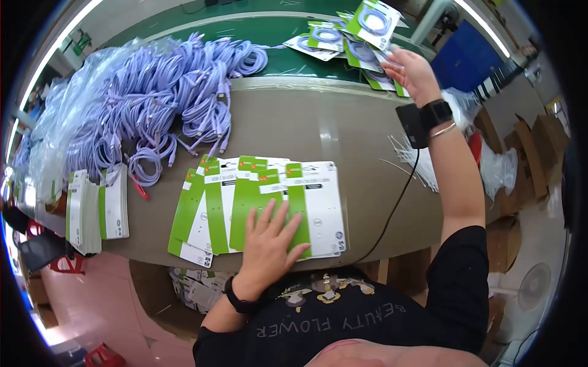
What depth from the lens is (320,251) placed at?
0.33 m

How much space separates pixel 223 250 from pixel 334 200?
0.23 m

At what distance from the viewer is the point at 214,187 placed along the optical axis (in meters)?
0.34

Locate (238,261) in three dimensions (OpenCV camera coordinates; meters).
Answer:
(-0.094, 0.140, 0.323)

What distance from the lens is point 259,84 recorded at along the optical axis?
1.358 ft

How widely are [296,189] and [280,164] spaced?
0.06 metres

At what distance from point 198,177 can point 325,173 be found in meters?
0.25

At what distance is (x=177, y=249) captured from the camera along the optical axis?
12.17 inches

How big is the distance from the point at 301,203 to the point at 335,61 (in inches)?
16.49

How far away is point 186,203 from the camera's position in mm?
330

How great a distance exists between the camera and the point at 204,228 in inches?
12.74

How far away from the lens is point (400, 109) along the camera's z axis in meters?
0.22

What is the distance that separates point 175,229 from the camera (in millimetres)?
317

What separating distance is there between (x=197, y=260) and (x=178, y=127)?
0.953ft

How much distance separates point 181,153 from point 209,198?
12.8cm

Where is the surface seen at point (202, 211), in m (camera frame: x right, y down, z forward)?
(-0.165, 0.047, 0.329)

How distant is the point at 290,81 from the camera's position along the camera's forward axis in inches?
16.61

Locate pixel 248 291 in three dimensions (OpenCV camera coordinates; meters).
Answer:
(-0.065, 0.167, 0.262)
